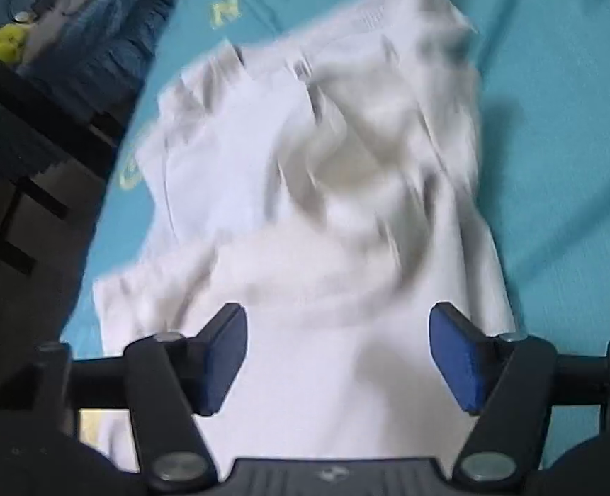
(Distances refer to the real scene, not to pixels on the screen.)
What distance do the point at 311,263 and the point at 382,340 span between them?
0.058 meters

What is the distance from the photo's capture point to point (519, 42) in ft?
0.964

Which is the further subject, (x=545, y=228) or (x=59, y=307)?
(x=59, y=307)

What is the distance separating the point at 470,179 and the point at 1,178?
147.1cm

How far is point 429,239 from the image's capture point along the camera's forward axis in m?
0.231

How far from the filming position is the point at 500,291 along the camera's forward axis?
214 millimetres

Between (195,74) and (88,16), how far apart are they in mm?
694

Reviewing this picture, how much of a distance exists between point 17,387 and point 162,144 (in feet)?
1.095

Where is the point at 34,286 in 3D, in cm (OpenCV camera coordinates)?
(-83.7, 13.6, 148.4)

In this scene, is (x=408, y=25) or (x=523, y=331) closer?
(x=523, y=331)

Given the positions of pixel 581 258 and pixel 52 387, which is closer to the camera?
pixel 52 387

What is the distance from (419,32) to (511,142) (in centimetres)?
9.3

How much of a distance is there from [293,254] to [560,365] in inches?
7.40

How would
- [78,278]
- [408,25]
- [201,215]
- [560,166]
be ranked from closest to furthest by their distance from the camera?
[560,166] → [408,25] → [201,215] → [78,278]

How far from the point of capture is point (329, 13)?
1.397 feet

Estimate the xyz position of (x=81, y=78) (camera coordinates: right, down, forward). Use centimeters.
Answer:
(-51.9, -37.5, 109.0)

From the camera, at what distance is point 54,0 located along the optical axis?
1.117 m

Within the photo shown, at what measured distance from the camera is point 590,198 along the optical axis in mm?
225

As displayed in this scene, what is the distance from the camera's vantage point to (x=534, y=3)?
302 millimetres

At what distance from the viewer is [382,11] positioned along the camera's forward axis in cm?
33.9

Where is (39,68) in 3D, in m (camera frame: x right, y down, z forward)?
(-0.599, -0.382, 1.023)

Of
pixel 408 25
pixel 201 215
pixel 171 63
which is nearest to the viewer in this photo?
pixel 408 25

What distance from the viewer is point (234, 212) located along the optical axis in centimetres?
33.1
